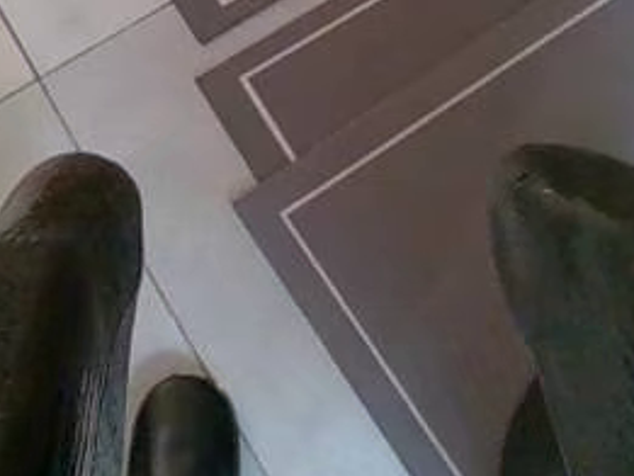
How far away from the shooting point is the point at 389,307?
0.641 meters

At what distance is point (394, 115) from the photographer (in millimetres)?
645

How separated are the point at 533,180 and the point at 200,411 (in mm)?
548

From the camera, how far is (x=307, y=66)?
2.115 feet

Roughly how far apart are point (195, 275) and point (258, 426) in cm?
10.3

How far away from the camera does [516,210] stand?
97 millimetres

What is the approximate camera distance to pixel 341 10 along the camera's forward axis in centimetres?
64.7

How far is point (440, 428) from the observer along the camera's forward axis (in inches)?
25.21

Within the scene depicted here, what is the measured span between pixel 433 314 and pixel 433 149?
0.105m

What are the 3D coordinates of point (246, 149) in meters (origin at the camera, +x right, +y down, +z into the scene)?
(-0.047, -0.058, 0.641)

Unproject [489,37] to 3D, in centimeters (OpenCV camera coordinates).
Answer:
(11.3, -13.3, 65.2)

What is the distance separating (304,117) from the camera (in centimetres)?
64.3

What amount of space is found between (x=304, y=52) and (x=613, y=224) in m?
0.580

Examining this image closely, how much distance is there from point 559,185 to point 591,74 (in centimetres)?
59.7

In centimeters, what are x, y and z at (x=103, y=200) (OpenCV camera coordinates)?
(-1.9, -0.3, 8.4)

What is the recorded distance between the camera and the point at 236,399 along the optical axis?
2.092 ft

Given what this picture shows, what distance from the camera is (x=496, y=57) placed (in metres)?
0.651
